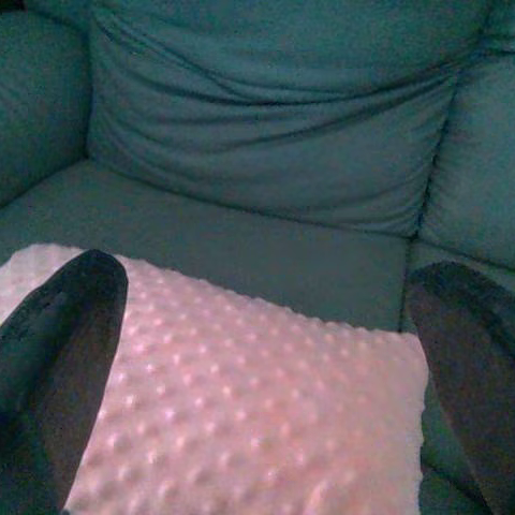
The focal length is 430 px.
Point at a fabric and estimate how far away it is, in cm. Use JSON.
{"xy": [284, 109], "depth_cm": 52.6}
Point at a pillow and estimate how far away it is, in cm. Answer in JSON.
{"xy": [245, 405], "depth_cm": 27.0}
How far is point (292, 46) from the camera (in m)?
0.49
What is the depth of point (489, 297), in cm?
7.7
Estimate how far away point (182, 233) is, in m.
0.55
